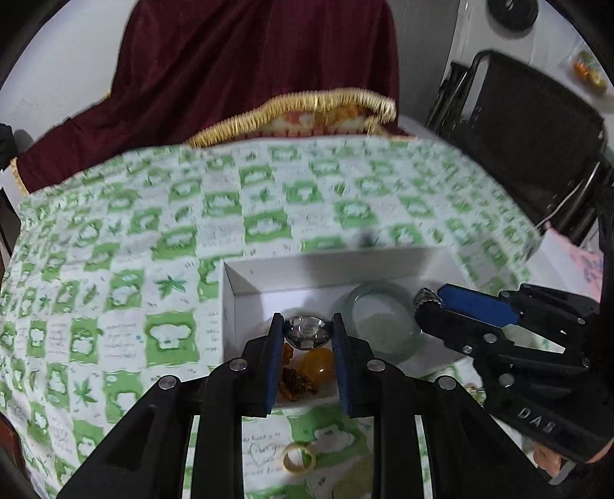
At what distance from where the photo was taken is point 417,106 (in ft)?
2.144

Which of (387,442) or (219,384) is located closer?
(387,442)

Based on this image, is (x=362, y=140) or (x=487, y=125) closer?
(x=362, y=140)

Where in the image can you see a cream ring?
[298,457]

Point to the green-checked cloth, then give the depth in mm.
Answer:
(161, 338), 145 mm

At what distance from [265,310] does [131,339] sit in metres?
0.114

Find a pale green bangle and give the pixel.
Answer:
(378, 326)

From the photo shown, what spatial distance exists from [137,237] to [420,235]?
12.10 inches

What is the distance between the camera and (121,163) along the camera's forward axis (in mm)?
249

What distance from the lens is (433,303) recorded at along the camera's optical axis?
0.391 ft

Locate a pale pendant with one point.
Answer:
[353, 484]

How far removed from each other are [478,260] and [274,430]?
0.276 meters

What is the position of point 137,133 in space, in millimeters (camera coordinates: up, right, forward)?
(181, -243, 234)

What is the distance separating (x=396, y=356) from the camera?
0.525ft

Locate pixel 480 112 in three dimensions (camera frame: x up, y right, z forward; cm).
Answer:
(48.6, 56.5, 50.2)

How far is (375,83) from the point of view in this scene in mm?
300

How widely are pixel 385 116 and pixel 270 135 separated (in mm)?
200

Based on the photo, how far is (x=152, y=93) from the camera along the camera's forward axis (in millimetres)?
203

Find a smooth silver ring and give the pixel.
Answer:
(307,333)

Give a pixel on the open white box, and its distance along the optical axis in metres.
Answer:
[246, 286], 0.173 metres

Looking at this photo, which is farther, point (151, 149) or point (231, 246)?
point (151, 149)

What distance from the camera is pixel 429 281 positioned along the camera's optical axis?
0.204 m

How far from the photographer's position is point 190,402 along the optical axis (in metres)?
0.061
